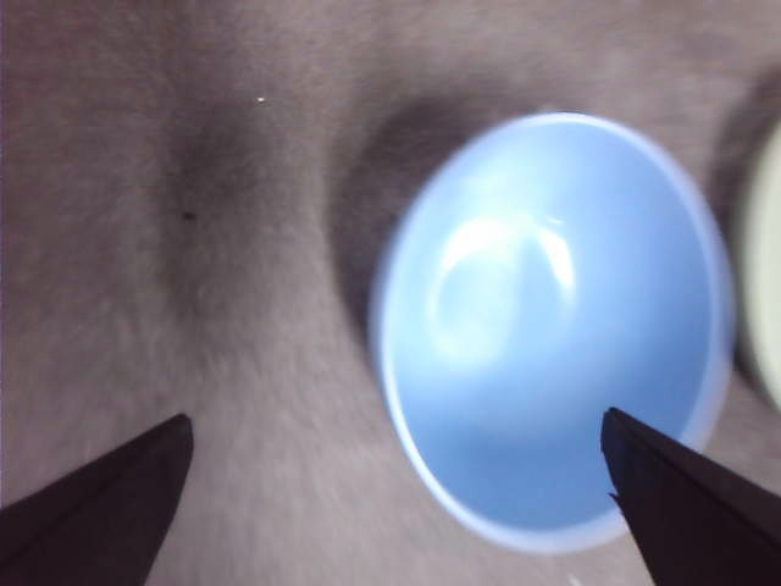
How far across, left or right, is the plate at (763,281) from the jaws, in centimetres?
Right by 17.8 cm.
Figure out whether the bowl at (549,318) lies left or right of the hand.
Right.
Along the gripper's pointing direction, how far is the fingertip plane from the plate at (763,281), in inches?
6.1 in.
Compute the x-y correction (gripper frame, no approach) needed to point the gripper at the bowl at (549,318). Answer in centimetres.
Right by 6.3 cm, down by 2.2 cm.
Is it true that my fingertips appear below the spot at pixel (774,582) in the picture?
No.
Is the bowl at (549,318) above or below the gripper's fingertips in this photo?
Above.
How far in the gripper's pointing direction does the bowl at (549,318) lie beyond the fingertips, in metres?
0.114 m.
